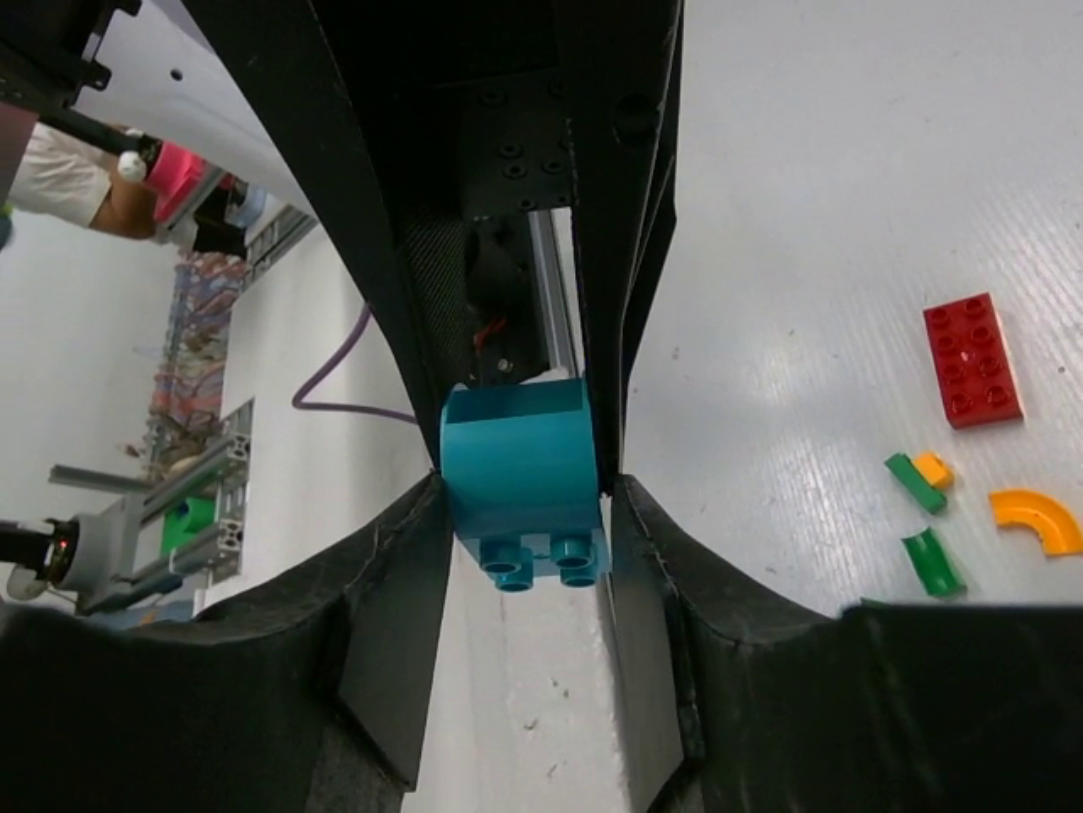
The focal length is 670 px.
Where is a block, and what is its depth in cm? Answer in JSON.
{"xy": [978, 393], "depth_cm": 32.8}
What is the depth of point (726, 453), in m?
0.428
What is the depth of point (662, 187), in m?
0.153
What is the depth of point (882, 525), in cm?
35.5
